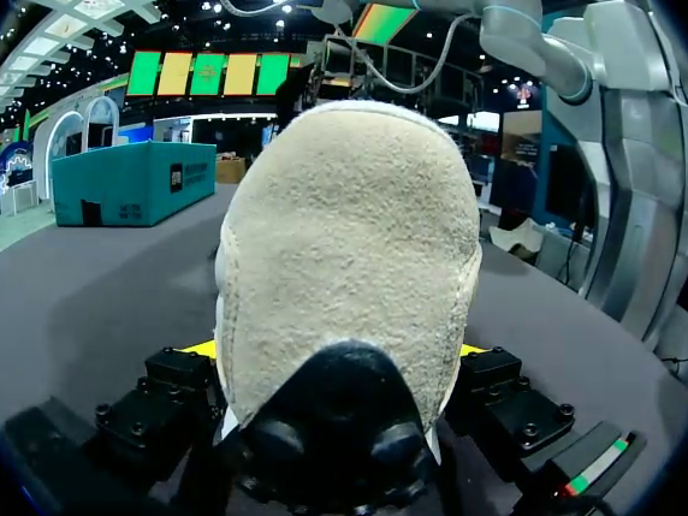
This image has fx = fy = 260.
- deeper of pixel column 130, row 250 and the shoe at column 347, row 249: pixel column 130, row 250
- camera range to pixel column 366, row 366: 0.045 m
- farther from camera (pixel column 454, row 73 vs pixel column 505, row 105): pixel column 505, row 105
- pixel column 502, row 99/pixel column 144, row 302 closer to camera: pixel column 144, row 302
